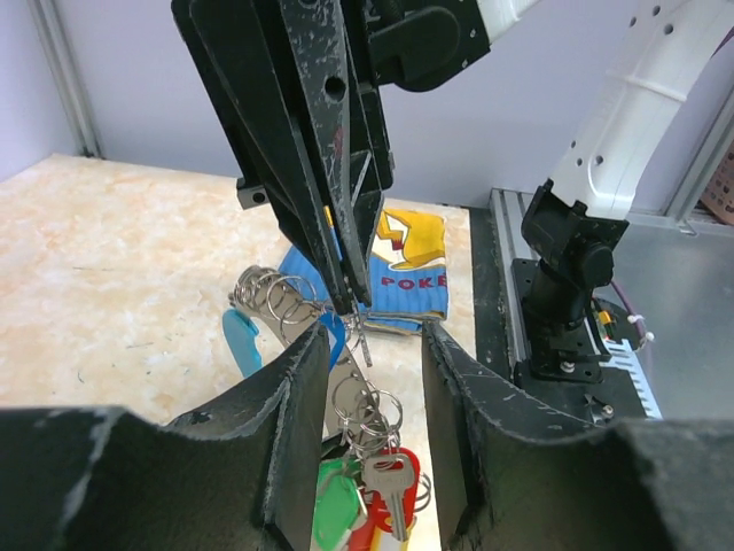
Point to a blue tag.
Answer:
[242, 341]

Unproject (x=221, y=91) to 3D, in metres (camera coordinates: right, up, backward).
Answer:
(-0.058, 0.071, -0.170)

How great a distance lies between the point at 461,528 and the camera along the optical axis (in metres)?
0.080

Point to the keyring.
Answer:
(366, 405)

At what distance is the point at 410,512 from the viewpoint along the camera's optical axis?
23.1cm

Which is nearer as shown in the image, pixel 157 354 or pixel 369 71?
pixel 369 71

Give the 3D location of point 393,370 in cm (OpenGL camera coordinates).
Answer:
(2.1, -9.1, -43.6)

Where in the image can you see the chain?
(359, 341)

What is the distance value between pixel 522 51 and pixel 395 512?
63.1 centimetres

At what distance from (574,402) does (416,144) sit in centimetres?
47.5

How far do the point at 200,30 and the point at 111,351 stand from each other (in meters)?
0.368

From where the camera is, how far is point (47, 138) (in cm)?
73.7

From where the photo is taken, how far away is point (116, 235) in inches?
22.77

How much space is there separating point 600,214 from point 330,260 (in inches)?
12.64

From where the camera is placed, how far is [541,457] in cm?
4.4

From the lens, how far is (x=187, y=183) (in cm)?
70.5

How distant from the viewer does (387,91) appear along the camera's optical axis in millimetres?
689

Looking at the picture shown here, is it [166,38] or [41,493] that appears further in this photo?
[166,38]

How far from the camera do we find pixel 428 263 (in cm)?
54.3

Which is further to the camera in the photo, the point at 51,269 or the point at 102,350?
the point at 51,269
